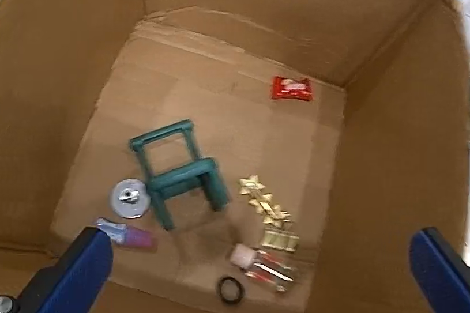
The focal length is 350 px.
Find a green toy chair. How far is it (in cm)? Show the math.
Pixel: (181, 169)
Edge pixels: (145, 186), (214, 161)
Size in pixels = √((214 − 145)² + (186 − 161)²) = 73 px
Real size ≈ 6.0 cm
Depth = focal length × real size ÷ size in pixels = 350 × 6.0 ÷ 73 = 28.8 cm
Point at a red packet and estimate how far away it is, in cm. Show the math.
Pixel: (292, 89)
Edge pixels: (271, 87), (313, 90)
Size in pixels = √((313 − 271)² + (90 − 87)²) = 42 px
Real size ≈ 4.7 cm
Depth = focal length × real size ÷ size in pixels = 350 × 4.7 ÷ 42 = 39.2 cm
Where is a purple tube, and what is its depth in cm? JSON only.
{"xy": [132, 237], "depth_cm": 29.5}
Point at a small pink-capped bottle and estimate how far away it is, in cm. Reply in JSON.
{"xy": [262, 261], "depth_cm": 31.8}
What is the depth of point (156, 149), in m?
0.34
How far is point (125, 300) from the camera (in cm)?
22.8
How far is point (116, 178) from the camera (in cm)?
32.5
